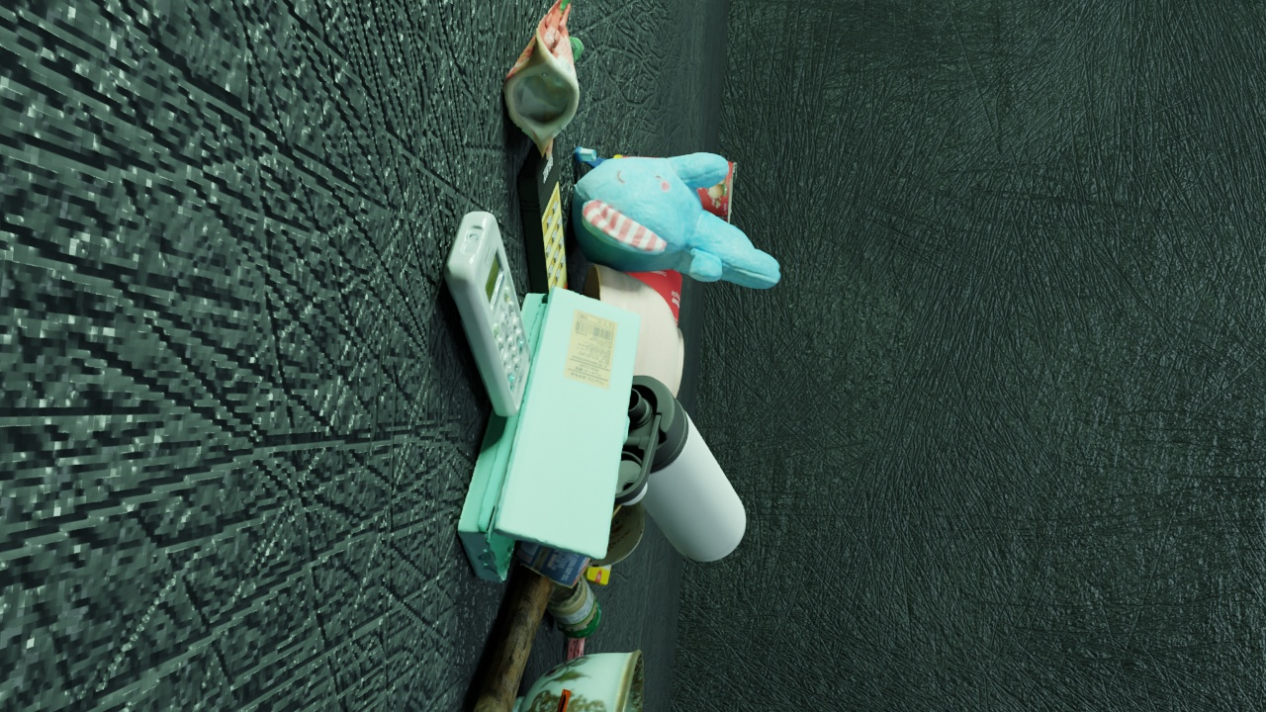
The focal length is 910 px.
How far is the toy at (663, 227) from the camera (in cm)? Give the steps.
Opposite edges: (580, 249), (779, 263)
Real span ~ 16.0 cm
Apparent span = sqrt((779 - 580)**2 + (263 - 249)**2) = 199 px
Distance from the camera = focal length * real span / apparent span = 910 * 16.0 / 199 = 73.2 cm
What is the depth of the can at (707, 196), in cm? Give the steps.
Opposite edges: (613, 157), (735, 170)
Real span ~ 12.3 cm
Apparent span = sqrt((735 - 613)**2 + (170 - 157)**2) = 123 px
Distance from the camera = focal length * real span / apparent span = 910 * 12.3 / 123 = 91.0 cm
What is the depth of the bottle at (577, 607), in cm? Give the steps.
Opposite edges: (557, 586), (584, 637)
Real span ~ 4.9 cm
Apparent span = sqrt((584 - 557)**2 + (637 - 586)**2) = 58 px
Distance from the camera = focal length * real span / apparent span = 910 * 4.9 / 58 = 76.9 cm
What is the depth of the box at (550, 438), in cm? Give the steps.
Opposite edges: (555, 289), (507, 576)
Real span ~ 18.4 cm
Apparent span = sqrt((555 - 507)**2 + (576 - 289)**2) = 291 px
Distance from the camera = focal length * real span / apparent span = 910 * 18.4 / 291 = 57.5 cm
